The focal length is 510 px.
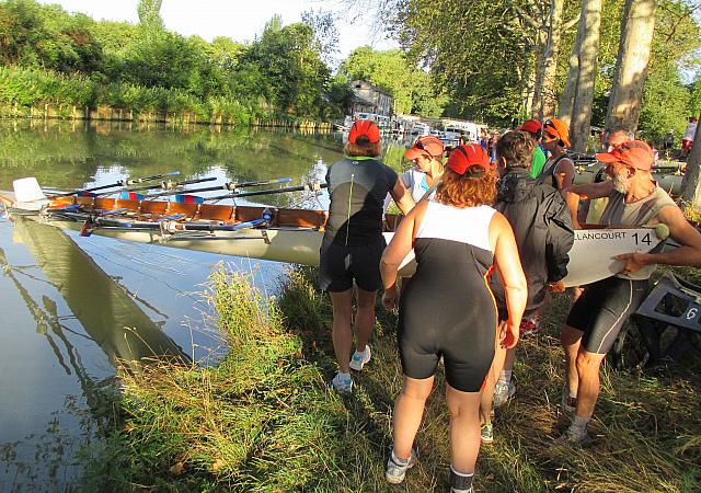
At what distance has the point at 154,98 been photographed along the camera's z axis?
3825 centimetres

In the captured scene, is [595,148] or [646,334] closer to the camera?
[646,334]

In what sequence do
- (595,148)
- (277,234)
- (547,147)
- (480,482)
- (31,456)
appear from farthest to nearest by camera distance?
(595,148)
(277,234)
(547,147)
(31,456)
(480,482)

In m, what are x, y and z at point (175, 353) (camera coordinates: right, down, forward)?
(-1.78, 1.09, 5.25)

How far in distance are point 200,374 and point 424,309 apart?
2.32 m

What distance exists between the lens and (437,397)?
3619mm

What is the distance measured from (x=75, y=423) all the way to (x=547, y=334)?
13.1 feet

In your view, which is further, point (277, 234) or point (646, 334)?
point (277, 234)

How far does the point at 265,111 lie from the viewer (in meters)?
51.3

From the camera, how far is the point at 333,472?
2.88m

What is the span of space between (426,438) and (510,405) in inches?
30.1

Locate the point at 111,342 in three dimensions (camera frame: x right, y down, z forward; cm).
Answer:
(-254, 102, 547)

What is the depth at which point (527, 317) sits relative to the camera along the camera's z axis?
3.29 metres

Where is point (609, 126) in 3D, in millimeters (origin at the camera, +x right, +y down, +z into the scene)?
(3409, -1578, 6777)

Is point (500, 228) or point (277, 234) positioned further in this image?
point (277, 234)

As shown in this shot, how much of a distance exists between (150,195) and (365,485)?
6.03m

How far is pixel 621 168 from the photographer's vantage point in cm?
297

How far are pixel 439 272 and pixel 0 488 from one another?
3055mm

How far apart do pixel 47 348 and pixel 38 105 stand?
31002 mm

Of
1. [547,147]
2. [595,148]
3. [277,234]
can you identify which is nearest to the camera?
[547,147]

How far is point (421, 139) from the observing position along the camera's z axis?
457 cm

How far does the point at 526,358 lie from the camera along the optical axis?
4227 mm

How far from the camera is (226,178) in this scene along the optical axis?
16219 millimetres
